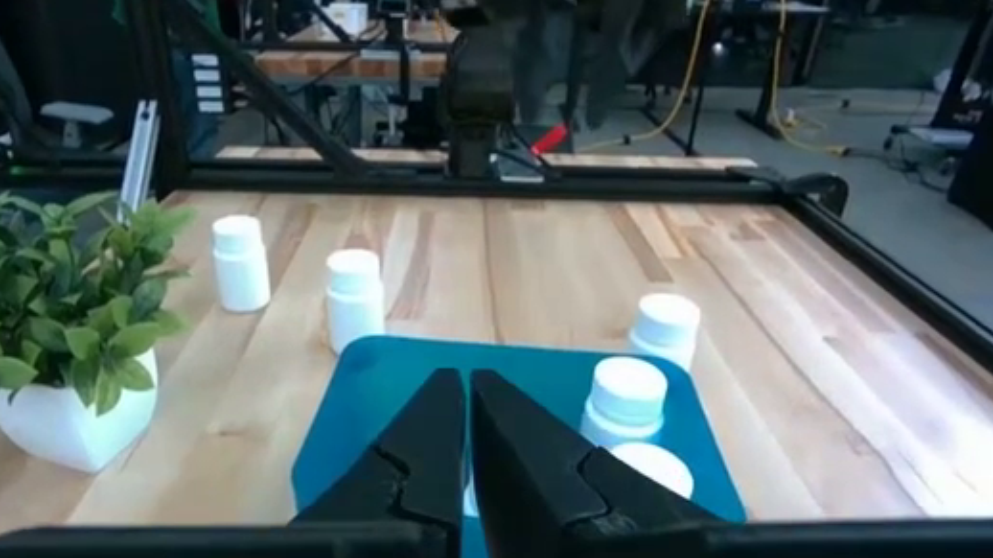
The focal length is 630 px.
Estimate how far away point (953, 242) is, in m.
2.663
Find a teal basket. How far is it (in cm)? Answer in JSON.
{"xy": [388, 365], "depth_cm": 35.4}
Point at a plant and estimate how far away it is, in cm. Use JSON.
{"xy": [25, 309], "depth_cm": 30.2}
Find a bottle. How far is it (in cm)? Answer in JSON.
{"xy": [238, 250], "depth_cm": 48.3}
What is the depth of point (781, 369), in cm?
44.6
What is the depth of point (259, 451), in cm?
37.0
